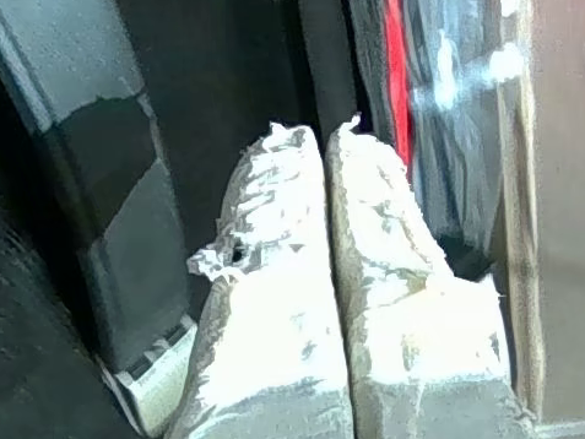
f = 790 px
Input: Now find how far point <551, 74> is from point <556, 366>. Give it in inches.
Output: about 11.2 in
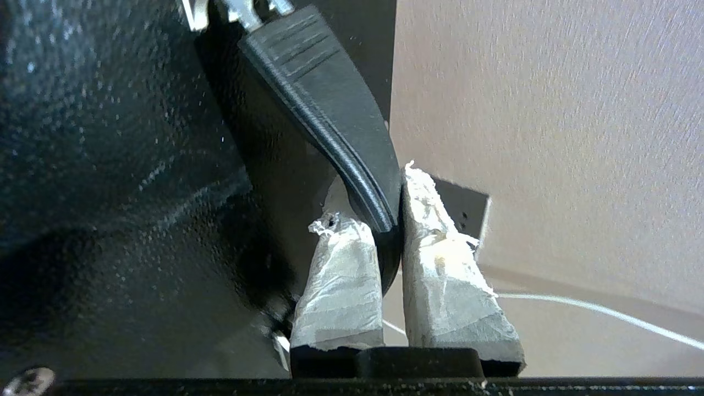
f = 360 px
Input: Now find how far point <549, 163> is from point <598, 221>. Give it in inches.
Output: about 3.0 in
